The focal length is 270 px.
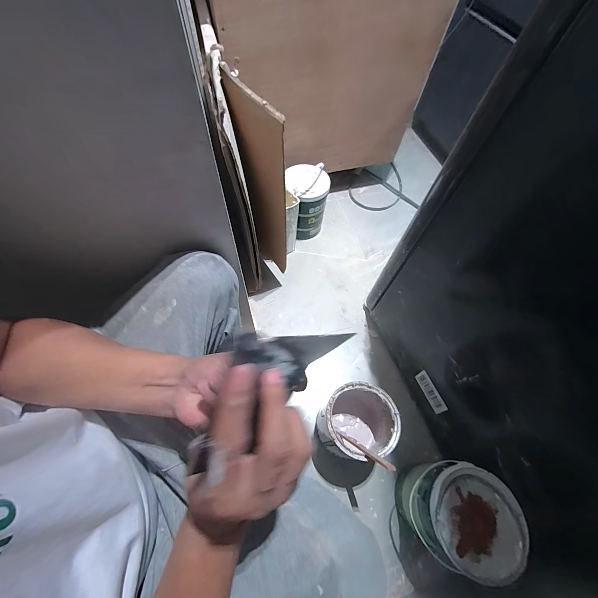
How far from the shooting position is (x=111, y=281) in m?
0.459

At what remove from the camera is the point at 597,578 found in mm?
412

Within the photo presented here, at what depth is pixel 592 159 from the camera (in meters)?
0.560

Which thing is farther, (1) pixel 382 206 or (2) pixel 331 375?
(1) pixel 382 206

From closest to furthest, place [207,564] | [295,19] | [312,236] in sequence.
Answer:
[207,564] < [295,19] < [312,236]

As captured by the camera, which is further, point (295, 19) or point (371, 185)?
point (371, 185)

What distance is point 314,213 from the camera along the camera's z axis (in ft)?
3.078

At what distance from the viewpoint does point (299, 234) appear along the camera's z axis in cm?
103.0

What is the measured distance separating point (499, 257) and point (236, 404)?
2.688 ft

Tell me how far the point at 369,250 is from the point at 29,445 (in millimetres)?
1009

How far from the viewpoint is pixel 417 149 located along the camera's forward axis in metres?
1.327

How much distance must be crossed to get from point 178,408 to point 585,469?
732mm

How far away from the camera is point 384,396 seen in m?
0.613

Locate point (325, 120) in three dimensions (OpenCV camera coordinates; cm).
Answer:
(9.0, -59.9, 90.2)

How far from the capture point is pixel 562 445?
21.52 inches

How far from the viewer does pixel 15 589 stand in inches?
7.41

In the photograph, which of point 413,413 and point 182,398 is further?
point 413,413

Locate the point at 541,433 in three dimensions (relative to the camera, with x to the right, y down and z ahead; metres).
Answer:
(0.523, 0.291, 0.578)

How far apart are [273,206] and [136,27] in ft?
1.424

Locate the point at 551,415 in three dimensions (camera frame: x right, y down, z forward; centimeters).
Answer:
(55.3, 25.4, 58.6)

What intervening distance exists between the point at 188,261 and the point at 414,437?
72.6 centimetres

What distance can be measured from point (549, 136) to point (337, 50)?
56.3cm

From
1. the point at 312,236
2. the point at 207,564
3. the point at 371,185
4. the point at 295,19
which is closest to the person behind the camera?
the point at 207,564
